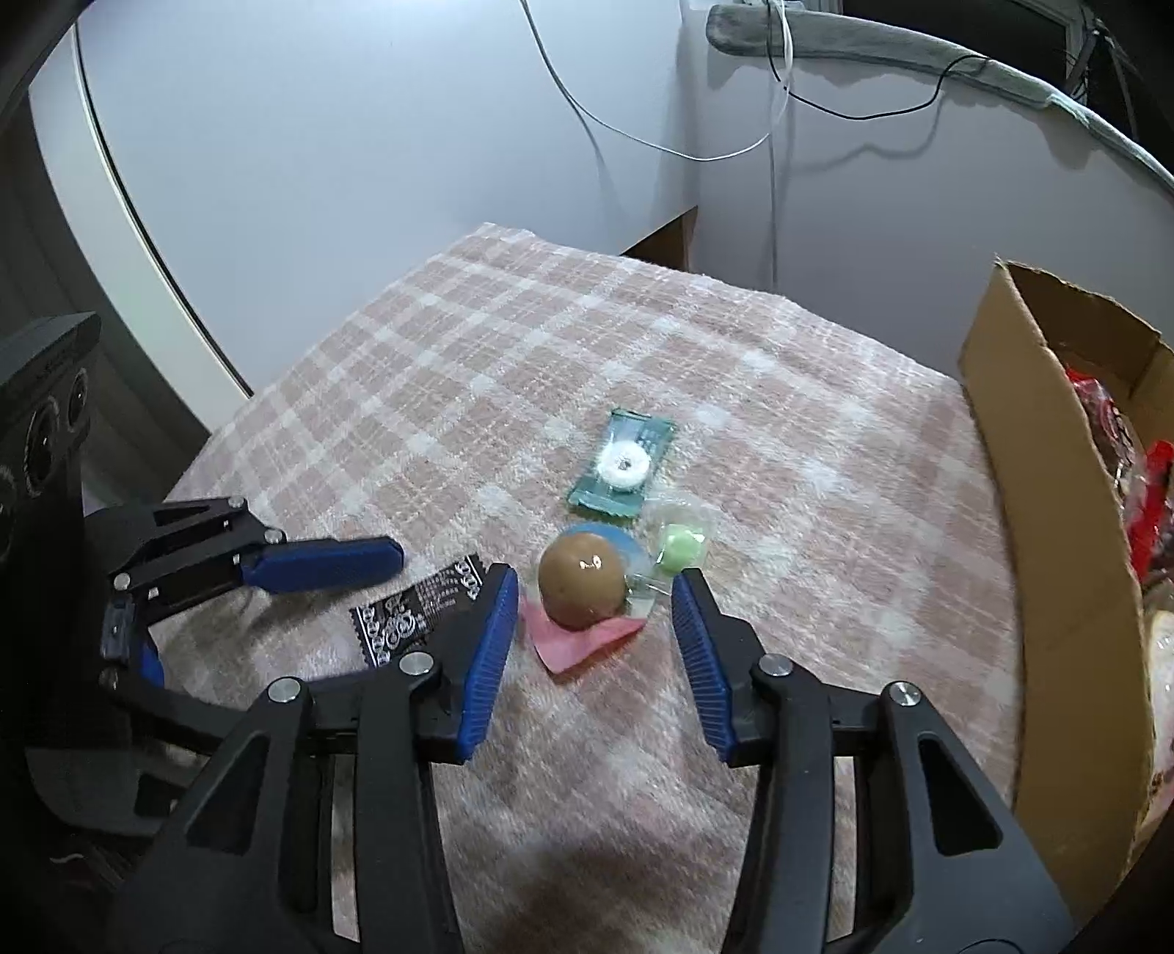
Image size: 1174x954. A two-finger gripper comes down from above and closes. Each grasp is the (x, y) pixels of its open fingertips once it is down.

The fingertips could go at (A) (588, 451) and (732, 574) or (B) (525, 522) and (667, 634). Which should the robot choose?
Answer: B

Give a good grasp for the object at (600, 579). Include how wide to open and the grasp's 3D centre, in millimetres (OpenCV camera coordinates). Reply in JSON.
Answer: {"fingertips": [[522, 520], [673, 636]], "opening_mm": 63, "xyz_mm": [0, 34, 136]}

